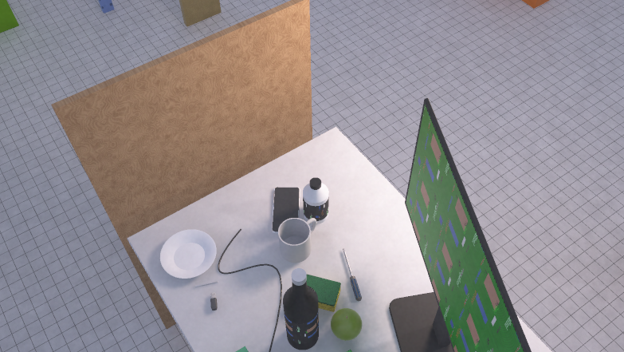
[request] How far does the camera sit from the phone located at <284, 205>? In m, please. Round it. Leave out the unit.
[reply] 1.7
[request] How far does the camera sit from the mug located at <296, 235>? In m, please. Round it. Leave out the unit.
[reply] 1.6
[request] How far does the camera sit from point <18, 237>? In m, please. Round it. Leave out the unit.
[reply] 2.6
